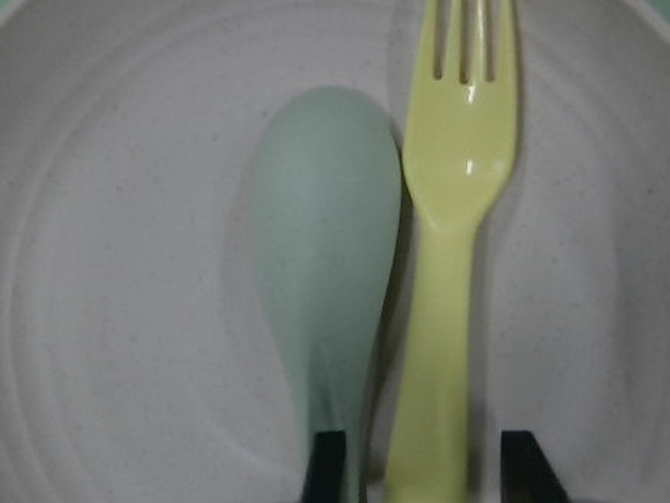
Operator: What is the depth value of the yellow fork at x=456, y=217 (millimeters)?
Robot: 152 millimeters
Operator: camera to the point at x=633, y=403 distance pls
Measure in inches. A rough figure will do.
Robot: 6 inches
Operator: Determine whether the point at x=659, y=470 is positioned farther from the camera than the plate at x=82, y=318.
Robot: no
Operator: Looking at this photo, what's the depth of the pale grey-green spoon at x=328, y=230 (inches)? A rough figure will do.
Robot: 6 inches
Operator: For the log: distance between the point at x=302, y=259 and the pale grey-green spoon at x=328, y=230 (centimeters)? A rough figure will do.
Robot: 1 centimeter
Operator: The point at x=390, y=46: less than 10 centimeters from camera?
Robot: no
